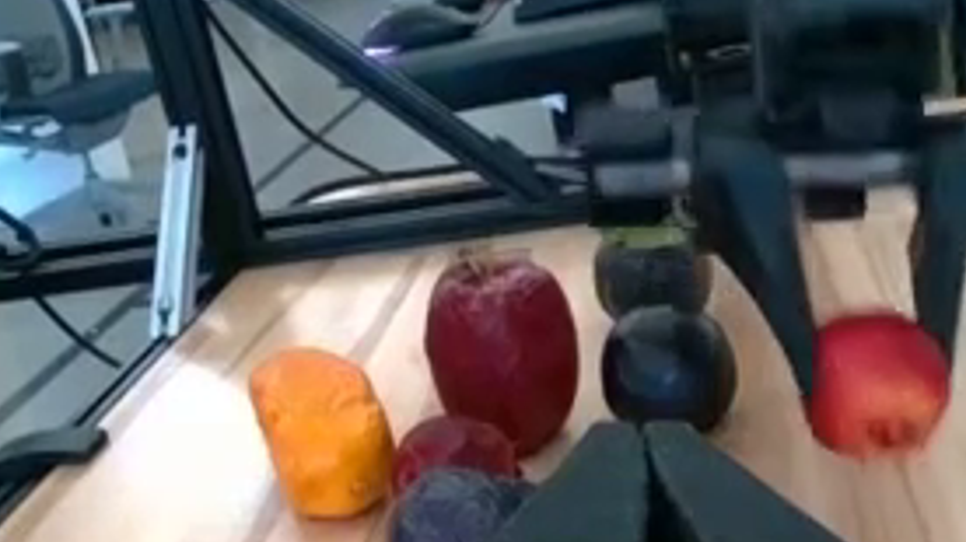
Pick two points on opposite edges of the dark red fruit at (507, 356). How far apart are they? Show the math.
Real size ≈ 6.0 cm
Endpoints: (428, 356), (575, 356)
Size in pixels = 575 − 428 = 147 px
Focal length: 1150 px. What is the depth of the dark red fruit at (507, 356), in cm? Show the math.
Depth = focal length × real size ÷ size in pixels = 1150 × 6.0 ÷ 147 = 46.9 cm
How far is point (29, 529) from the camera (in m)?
0.503
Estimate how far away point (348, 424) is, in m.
0.448
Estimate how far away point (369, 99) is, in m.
0.754
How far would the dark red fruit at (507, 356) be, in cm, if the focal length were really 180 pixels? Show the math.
Depth = focal length × real size ÷ size in pixels = 180 × 6.0 ÷ 147 = 7.3 cm
